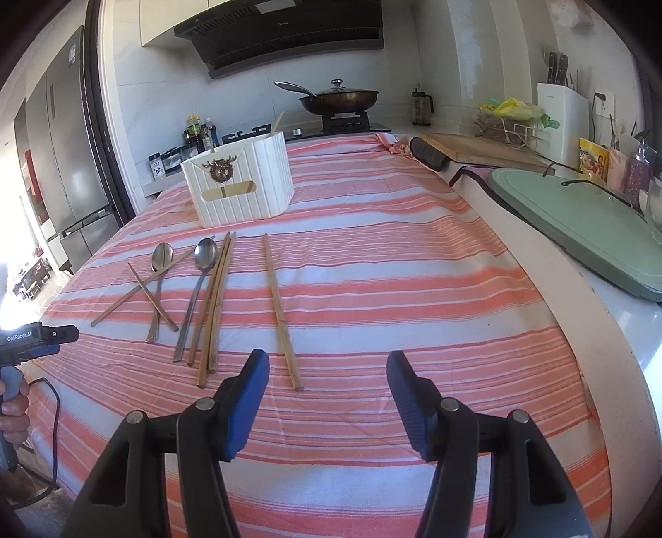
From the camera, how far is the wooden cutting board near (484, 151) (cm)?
around 34.0 centimetres

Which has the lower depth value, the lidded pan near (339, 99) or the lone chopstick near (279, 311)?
the lone chopstick

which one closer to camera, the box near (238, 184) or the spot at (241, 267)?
the spot at (241, 267)

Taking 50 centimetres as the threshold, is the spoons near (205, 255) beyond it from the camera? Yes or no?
no

